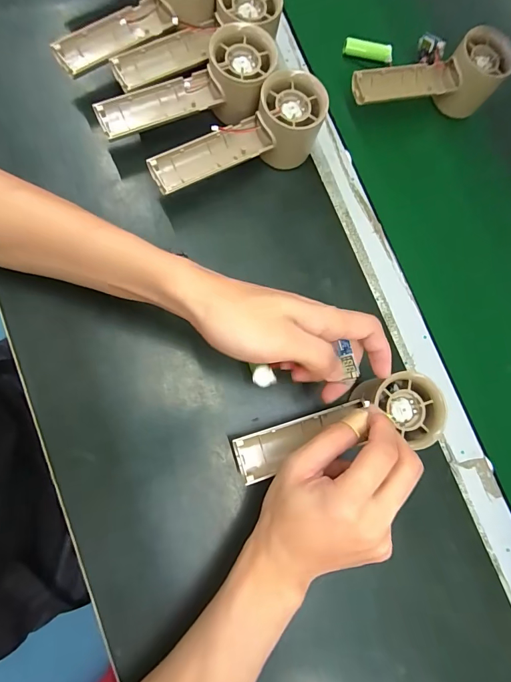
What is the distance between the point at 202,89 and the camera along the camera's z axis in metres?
0.33

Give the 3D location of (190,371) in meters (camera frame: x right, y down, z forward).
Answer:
(-0.055, 0.025, 0.309)

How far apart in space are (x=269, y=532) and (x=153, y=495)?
0.340ft

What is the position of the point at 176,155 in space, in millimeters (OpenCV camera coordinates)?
(-67, -156, 317)

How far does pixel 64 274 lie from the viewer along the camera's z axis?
25.7 centimetres

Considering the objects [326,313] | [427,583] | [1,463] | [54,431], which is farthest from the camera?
[1,463]

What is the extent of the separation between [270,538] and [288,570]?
0.02 m

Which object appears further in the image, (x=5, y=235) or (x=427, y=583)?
(x=427, y=583)

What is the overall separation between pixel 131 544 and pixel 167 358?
14.4 centimetres

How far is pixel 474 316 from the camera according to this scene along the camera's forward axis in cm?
73.4

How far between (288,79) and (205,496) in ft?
1.16

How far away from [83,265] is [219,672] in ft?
0.87

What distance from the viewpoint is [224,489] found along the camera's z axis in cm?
29.5

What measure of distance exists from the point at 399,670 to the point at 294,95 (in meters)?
0.48

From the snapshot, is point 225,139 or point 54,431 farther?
point 225,139

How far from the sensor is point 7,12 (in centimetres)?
33.9

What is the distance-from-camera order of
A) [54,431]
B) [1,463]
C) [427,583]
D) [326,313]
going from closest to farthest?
1. [326,313]
2. [54,431]
3. [427,583]
4. [1,463]

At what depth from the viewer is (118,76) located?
1.067 ft

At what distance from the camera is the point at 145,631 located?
10.68 inches

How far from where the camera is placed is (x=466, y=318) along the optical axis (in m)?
0.73

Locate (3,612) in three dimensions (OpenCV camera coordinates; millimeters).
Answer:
(-232, 251, 338)

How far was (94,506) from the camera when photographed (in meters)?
0.28

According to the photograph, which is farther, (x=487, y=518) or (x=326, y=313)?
(x=487, y=518)
